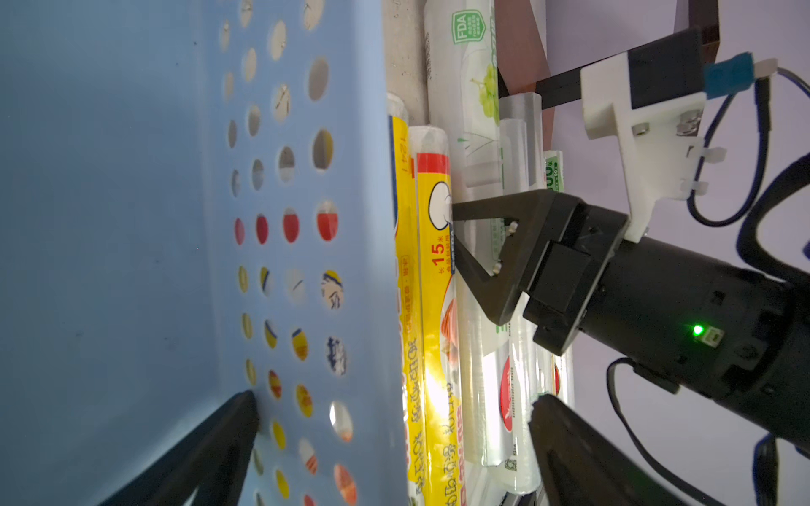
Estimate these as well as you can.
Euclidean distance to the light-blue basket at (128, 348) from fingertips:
8.9 centimeters
